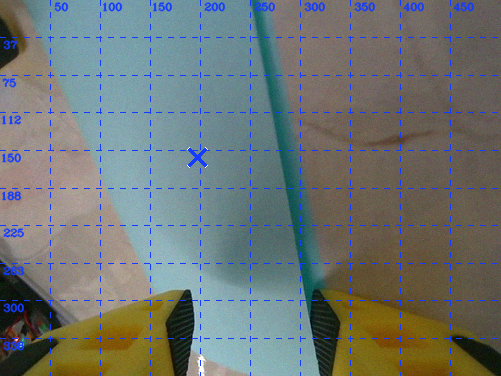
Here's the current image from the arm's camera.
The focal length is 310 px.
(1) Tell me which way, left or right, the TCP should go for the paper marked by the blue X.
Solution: left
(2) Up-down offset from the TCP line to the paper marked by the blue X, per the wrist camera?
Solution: 0.039 m up
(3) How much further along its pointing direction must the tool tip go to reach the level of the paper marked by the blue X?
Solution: 0.022 m
